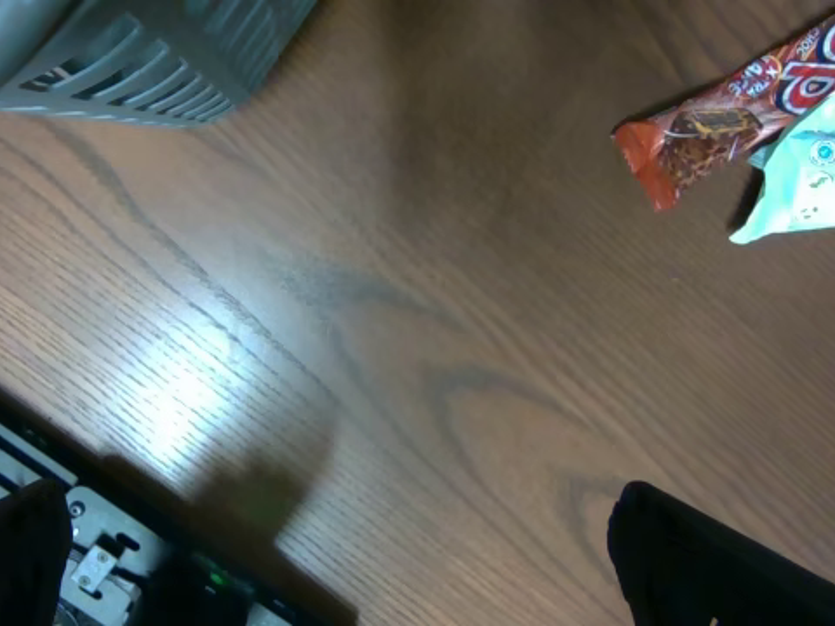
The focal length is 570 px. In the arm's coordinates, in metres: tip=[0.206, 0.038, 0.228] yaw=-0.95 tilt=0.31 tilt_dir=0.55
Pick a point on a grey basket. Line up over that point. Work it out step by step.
Grey basket: at (146, 61)
Spot straight below the gripper: (328, 312)
Offset right in the picture ≈ -0.048 m
Offset up in the picture ≈ 0.090 m
Picture right, in the arm's axes = (cos(yaw), sin(yaw)) = (cos(-0.95), sin(-0.95)) = (0.582, -0.813)
Picture up, in the arm's axes = (-sin(yaw), cos(yaw)) = (0.813, 0.582)
Move = offset right × picture right + offset up × picture up = -0.048 × (0.582, -0.813) + 0.090 × (0.813, 0.582) = (0.045, 0.091) m
Goal = tip + move = (0.206, 0.038) + (0.045, 0.091) = (0.251, 0.129) m
Length of the move = √(0.045² + 0.091²) = 0.102 m
Lined up before moving (within 0.02 m)? 0.102 ≥ 0.02, so no
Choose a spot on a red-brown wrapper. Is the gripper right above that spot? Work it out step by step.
Red-brown wrapper: at (675, 146)
Spot straight below the gripper: (328, 312)
Offset right in the picture ≈ 0.188 m
Offset up in the picture ≈ 0.096 m
Picture right, in the arm's axes = (cos(yaw), sin(yaw)) = (cos(-0.95), sin(-0.95)) = (0.582, -0.813)
Picture up, in the arm's axes = (-sin(yaw), cos(yaw)) = (0.813, 0.582)
Move = offset right × picture right + offset up × picture up = 0.188 × (0.582, -0.813) + 0.096 × (0.813, 0.582) = (0.187, -0.097) m
Goal = tip + move = (0.206, 0.038) + (0.187, -0.097) = (0.393, -0.059) m
Length of the move = √(0.187² + (-0.097)²) = 0.211 m
Lined up (within 0.02 m)? 0.211 ≥ 0.02, so no
